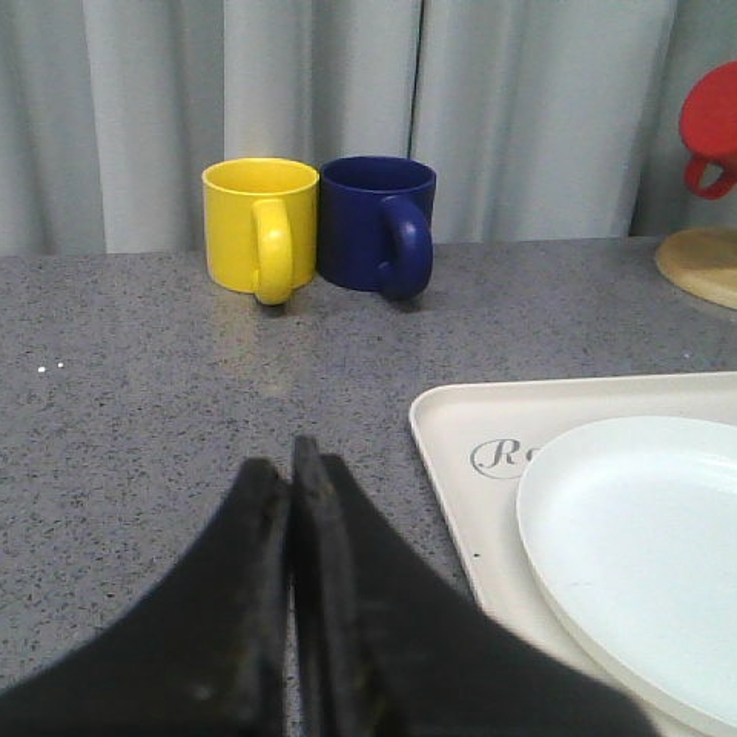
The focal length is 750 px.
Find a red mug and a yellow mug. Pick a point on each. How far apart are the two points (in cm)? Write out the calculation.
Red mug: pixel (728, 118), depth ~ 49.3 cm
Yellow mug: pixel (261, 200), depth ~ 53.2 cm
Offset across the image ~ 30.8 cm
Depth offset = 53.2 - 49.3 = 3.9 cm
Distance = sqrt(offset across the image**2 + depth offset**2) = sqrt(30.8**2 + 3.9**2) = 31.0 cm
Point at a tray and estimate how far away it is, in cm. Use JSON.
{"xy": [479, 433], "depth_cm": 42.2}
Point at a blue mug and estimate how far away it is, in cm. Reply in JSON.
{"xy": [373, 198], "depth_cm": 53.8}
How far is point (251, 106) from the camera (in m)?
0.591
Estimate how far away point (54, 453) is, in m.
0.408
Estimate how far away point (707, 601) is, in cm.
31.9
